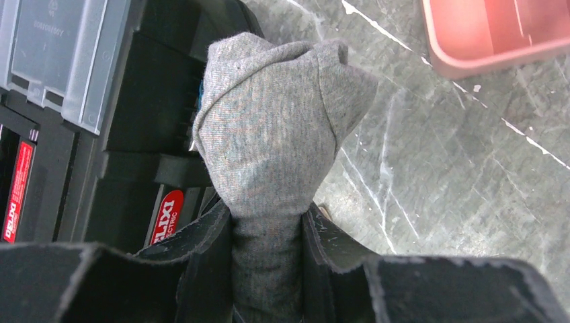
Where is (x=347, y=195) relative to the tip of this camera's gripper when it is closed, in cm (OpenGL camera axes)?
(8.0, -2.0, -19.0)

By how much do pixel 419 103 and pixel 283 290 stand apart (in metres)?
0.271

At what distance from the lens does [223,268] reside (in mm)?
81

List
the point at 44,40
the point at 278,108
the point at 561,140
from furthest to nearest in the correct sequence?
the point at 561,140, the point at 44,40, the point at 278,108

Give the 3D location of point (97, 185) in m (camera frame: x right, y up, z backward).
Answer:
(-0.126, -0.015, -0.194)

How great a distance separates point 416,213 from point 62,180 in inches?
12.70

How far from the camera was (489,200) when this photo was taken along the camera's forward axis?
0.943 feet

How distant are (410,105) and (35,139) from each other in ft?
1.115

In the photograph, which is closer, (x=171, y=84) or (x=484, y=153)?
(x=171, y=84)

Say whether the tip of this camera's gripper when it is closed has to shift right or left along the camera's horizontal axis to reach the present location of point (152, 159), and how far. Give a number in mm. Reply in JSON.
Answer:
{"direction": "left", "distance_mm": 93}

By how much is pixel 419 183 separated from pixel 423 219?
3.8cm

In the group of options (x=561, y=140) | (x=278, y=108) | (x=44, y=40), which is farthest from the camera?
(x=561, y=140)

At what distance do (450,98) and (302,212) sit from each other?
26.4 centimetres

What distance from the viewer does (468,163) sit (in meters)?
0.293

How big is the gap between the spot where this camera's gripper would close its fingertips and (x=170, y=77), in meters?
0.123

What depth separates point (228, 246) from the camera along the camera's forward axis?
0.087 m

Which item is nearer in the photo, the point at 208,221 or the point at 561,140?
the point at 208,221

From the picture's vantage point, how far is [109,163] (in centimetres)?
19.4

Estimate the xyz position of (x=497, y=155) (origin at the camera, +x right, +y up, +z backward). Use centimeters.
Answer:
(21.0, 0.8, -28.4)

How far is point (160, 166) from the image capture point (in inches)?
8.85

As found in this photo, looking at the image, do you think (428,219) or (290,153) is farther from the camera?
(428,219)

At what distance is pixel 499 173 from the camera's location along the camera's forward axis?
0.931 ft

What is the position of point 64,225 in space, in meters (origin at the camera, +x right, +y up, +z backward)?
(-0.158, -0.044, -0.206)

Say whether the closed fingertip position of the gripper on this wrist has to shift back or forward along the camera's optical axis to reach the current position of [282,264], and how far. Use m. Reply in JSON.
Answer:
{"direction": "back", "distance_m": 0.042}

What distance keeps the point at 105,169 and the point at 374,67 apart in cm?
27.9

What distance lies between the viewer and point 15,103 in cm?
22.3

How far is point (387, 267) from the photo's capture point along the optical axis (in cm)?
3.3
